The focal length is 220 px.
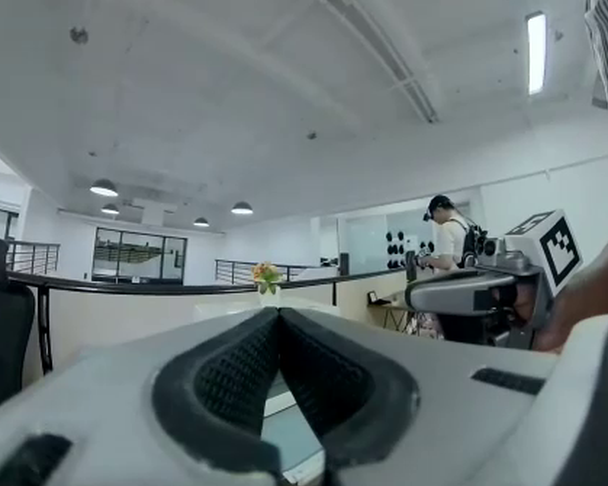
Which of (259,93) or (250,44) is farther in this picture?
(259,93)

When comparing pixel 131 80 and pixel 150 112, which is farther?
pixel 150 112

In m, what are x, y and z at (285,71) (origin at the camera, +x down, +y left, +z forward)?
(-2.199, 0.192, 2.272)

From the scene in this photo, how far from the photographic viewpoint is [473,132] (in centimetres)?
276.4

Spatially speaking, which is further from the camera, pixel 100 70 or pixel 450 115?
pixel 450 115

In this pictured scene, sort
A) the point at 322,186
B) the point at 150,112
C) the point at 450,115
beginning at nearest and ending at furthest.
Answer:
the point at 150,112
the point at 450,115
the point at 322,186

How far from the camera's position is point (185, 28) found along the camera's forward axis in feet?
4.705

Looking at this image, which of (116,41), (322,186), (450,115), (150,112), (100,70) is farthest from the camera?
(322,186)

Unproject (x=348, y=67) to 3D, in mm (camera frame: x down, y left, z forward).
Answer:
(-2244, -662, 2275)

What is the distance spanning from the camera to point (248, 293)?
1.214m

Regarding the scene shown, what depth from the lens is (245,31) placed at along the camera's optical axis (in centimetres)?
166.3

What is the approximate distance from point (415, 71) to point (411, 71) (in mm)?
75

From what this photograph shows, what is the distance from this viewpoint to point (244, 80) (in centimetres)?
233.1

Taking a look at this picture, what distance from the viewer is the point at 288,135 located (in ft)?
11.894

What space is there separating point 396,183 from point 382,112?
1.224 m

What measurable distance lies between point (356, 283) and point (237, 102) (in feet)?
9.599

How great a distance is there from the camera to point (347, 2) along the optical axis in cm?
122.8

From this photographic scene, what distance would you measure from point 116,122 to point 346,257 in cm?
486.3

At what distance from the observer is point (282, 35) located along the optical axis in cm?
177.7

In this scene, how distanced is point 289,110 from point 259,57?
1.080 metres

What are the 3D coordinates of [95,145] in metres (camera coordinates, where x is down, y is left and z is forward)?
(-1.703, 3.983, 2.770)

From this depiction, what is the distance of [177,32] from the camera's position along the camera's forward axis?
1456mm

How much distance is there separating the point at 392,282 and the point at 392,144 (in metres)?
2.436
